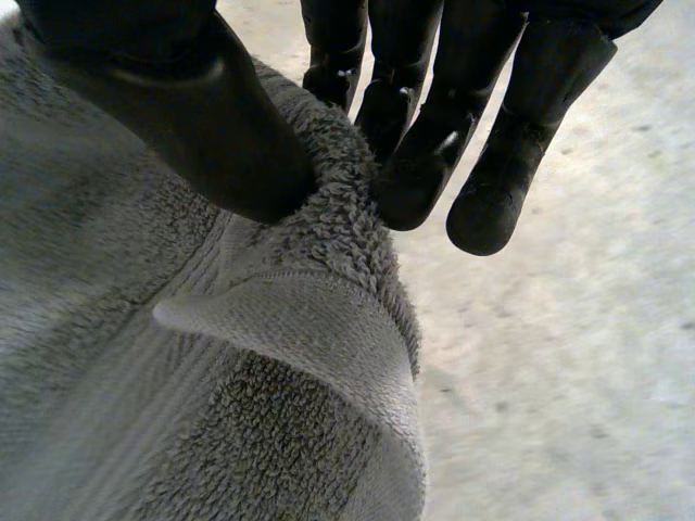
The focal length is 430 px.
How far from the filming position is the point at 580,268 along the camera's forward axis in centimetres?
54.2

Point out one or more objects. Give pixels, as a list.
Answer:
- flat woven hem band (292, 325)
- towel (163, 413)

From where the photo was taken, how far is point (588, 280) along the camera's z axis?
535 millimetres

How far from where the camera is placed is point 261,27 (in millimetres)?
730

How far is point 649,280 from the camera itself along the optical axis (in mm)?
530

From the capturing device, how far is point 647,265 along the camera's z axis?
21.20 inches
